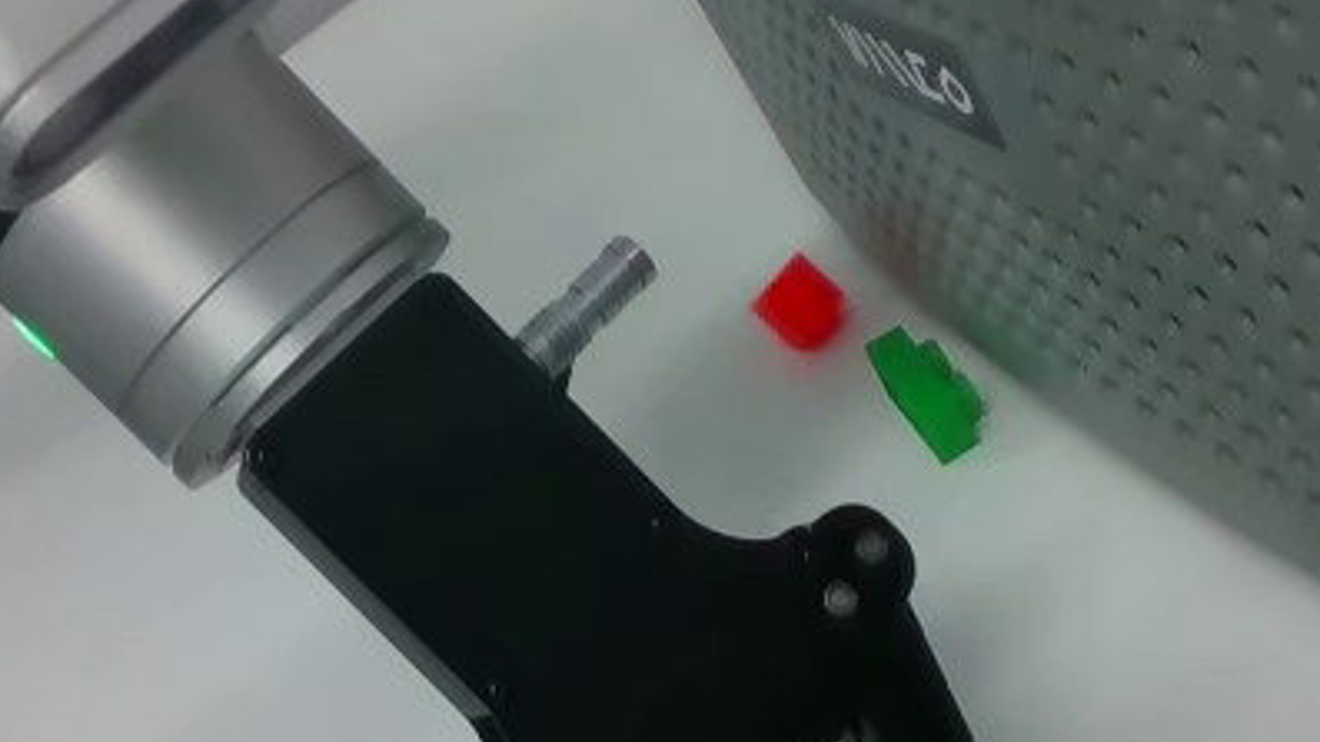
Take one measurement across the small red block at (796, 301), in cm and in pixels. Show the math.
Physical size ≈ 2.0 cm
Endpoints: (773, 277), (834, 339)
Apparent size = √((834 − 773)² + (339 − 277)²) = 87 px
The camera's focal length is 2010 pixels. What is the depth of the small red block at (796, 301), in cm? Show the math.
Distance = focal length × physical size ÷ apparent size = 2010 × 2.0 ÷ 87 = 46.2 cm
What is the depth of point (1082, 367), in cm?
36.5
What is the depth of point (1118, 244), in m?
0.312
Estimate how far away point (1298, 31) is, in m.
0.229
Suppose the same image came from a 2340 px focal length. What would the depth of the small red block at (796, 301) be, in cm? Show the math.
Distance = focal length × physical size ÷ apparent size = 2340 × 2.0 ÷ 87 = 53.8 cm
